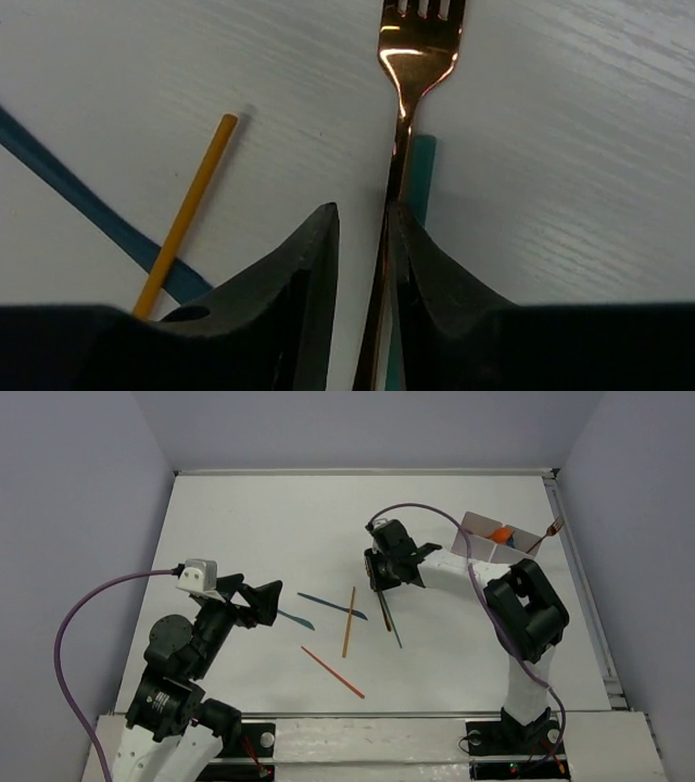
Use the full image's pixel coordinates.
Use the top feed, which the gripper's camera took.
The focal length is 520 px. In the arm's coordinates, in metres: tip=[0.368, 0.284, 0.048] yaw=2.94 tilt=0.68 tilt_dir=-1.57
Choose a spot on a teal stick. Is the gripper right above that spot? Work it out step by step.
Teal stick: pixel (421, 171)
Spot straight below the gripper: (374, 194)
Gap right in the picture ≈ 0.015 m
Gap up in the picture ≈ 0.009 m
Picture right, in the arm's axes = (cos(yaw), sin(yaw)) = (cos(2.94), sin(2.94)) = (-0.980, 0.200)
Picture up, in the arm's axes = (-sin(yaw), cos(yaw)) = (-0.200, -0.980)
Move = gap right × picture right + gap up × picture up = 0.015 × (-0.980, 0.200) + 0.009 × (-0.200, -0.980) = (-0.017, -0.006) m
Target = tip + move = (0.368, 0.284) + (-0.017, -0.006) = (0.351, 0.278) m
Length of the move = √((-0.017)² + (-0.006)²) = 0.018 m
Lined up (within 0.02 m)? 0.018 < 0.02, so yes
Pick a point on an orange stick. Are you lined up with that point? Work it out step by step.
Orange stick: pixel (191, 211)
Spot straight below the gripper: (374, 194)
Gap right in the picture ≈ -0.063 m
Gap up in the picture ≈ -0.007 m
Picture right, in the arm's axes = (cos(yaw), sin(yaw)) = (cos(2.94), sin(2.94)) = (-0.980, 0.200)
Picture up, in the arm's axes = (-sin(yaw), cos(yaw)) = (-0.200, -0.980)
Move = gap right × picture right + gap up × picture up = -0.063 × (-0.980, 0.200) + (-0.007) × (-0.200, -0.980) = (0.063, -0.006) m
Target = tip + move = (0.368, 0.284) + (0.063, -0.006) = (0.431, 0.278) m
Length of the move = √(0.063² + (-0.006)²) = 0.063 m
Lined up (within 0.02 m)? 0.063 ≥ 0.02, so no
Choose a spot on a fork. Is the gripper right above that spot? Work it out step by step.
Fork: pixel (421, 49)
Spot straight below the gripper: (374, 194)
Gap right in the picture ≈ 0.015 m
Gap up in the picture ≈ 0.046 m
Picture right, in the arm's axes = (cos(yaw), sin(yaw)) = (cos(2.94), sin(2.94)) = (-0.980, 0.200)
Picture up, in the arm's axes = (-sin(yaw), cos(yaw)) = (-0.200, -0.980)
Move = gap right × picture right + gap up × picture up = 0.015 × (-0.980, 0.200) + 0.046 × (-0.200, -0.980) = (-0.024, -0.042) m
Target = tip + move = (0.368, 0.284) + (-0.024, -0.042) = (0.344, 0.242) m
Length of the move = √((-0.024)² + (-0.042)²) = 0.048 m
Lined up (within 0.02 m)? 0.048 ≥ 0.02, so no
